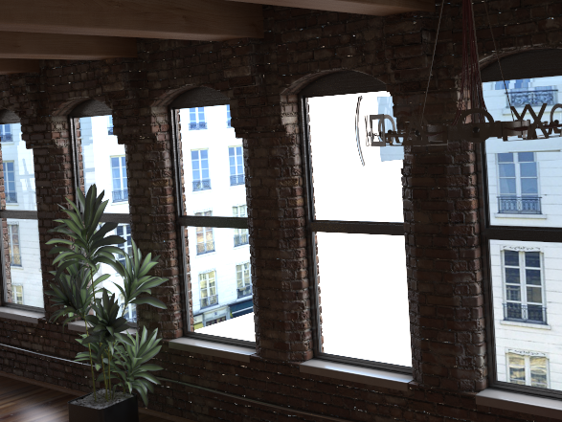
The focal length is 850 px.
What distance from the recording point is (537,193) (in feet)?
17.0

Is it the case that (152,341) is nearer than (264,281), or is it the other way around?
(264,281)

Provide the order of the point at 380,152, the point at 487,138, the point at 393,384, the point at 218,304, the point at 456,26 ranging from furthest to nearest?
the point at 218,304 → the point at 393,384 → the point at 456,26 → the point at 380,152 → the point at 487,138

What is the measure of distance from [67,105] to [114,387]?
271 centimetres

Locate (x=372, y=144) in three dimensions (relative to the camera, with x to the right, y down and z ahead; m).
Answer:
(0.30, -0.22, 2.72)

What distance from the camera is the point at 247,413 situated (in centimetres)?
685

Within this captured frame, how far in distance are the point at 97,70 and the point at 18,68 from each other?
3.06 ft

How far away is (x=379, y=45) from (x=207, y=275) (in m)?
2.67

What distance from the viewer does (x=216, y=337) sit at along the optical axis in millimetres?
7228

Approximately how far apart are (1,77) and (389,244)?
4746mm

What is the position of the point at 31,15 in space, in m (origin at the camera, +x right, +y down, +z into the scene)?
(-1.41, -1.10, 4.77)

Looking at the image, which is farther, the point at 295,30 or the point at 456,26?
the point at 295,30

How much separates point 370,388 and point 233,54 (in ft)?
8.51

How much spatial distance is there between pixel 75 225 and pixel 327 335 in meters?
2.14

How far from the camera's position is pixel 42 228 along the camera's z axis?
8484mm

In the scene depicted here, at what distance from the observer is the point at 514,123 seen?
248cm

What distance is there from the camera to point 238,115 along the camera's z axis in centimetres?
649

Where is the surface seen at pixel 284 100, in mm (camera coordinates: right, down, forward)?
(29, -813, 6220)

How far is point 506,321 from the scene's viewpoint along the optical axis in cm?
542

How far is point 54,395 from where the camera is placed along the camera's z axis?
8.41 m

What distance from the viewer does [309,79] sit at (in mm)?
6164

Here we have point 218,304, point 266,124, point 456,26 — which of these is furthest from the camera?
point 218,304

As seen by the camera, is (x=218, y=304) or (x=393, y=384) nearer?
(x=393, y=384)
